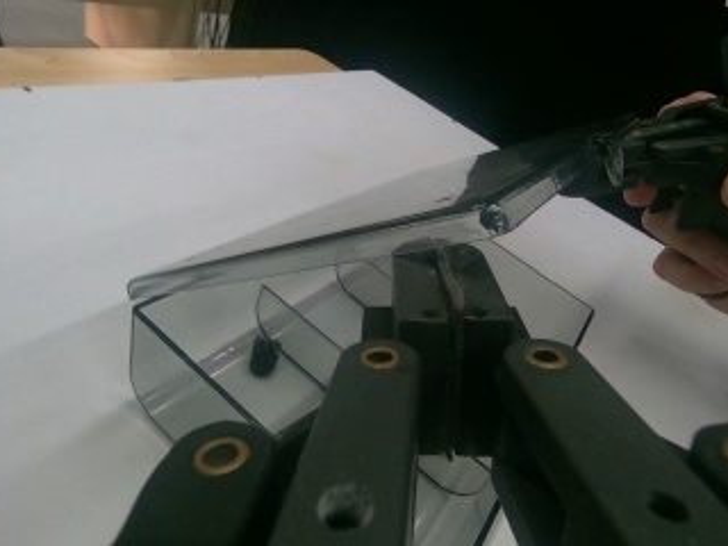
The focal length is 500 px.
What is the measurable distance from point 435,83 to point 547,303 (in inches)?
26.79

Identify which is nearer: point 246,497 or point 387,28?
point 246,497

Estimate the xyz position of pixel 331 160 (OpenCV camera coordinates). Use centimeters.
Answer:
(-2.5, -8.8, 38.9)

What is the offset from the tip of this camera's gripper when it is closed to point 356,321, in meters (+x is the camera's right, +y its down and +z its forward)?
(-0.018, 0.023, 0.142)

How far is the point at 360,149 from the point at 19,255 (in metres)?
0.272

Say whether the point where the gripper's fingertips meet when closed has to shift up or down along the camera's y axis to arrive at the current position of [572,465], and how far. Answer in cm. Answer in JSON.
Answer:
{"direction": "down", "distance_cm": 1.8}

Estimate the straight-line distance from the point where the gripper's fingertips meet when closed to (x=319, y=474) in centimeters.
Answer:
6.6

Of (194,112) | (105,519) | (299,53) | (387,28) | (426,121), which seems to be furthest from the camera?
(387,28)

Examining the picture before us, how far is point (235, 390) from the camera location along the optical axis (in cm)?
19.8

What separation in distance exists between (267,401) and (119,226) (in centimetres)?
12.3

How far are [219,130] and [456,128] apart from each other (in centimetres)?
29.4

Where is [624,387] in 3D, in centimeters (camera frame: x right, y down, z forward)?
(15.7, 6.9, 29.0)

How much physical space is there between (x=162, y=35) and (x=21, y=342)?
1.794 meters

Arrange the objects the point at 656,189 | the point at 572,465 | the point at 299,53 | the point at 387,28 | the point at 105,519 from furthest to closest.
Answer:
the point at 387,28
the point at 299,53
the point at 656,189
the point at 105,519
the point at 572,465

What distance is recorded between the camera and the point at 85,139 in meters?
0.296

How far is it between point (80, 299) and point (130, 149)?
0.432ft

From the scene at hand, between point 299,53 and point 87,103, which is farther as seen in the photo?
point 299,53

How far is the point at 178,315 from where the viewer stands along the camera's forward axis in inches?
8.51

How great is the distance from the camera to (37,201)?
244mm

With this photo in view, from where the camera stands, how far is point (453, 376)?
3.03 inches

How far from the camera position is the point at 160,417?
17.5 cm

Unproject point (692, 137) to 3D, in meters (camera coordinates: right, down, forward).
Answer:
(0.168, -0.069, 0.244)

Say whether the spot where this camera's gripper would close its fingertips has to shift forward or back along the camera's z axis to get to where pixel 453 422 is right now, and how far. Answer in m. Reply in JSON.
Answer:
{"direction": "back", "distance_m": 0.037}

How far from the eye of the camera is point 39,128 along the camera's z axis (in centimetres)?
29.0

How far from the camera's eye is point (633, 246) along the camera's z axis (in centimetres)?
46.9

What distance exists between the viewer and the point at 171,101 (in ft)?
1.218
